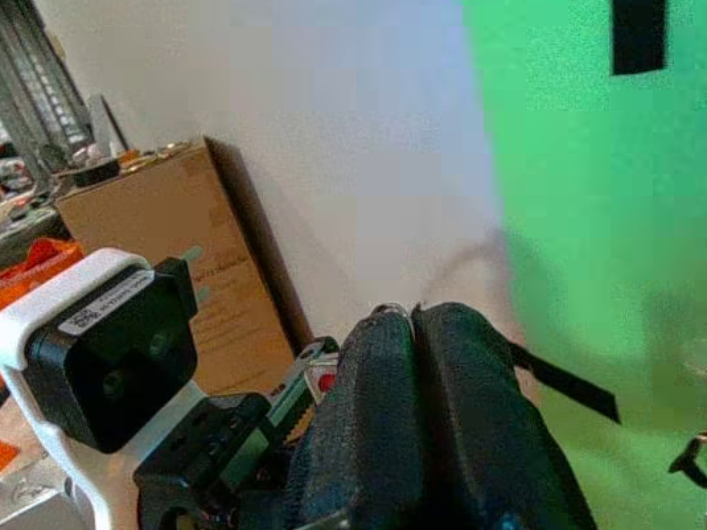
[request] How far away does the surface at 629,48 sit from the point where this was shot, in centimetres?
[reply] 16.6 centimetres
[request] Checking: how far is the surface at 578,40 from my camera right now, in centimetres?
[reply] 18.0 centimetres
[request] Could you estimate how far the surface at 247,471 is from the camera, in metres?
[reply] 0.157 metres
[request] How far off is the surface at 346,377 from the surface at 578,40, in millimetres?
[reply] 160 millimetres
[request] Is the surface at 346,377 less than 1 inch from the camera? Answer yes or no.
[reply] No
